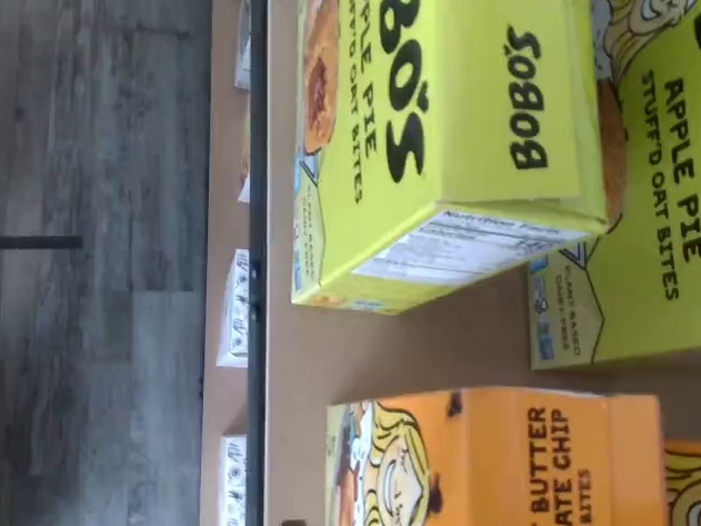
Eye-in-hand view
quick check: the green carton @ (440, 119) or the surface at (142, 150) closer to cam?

The green carton @ (440, 119).

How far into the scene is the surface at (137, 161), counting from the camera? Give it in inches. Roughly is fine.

41 inches.

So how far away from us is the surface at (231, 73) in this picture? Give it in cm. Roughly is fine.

102 centimetres.

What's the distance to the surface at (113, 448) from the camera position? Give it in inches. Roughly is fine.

36 inches.

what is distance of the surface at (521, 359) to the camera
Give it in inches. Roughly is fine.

12 inches.

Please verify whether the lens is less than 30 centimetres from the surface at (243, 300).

No.

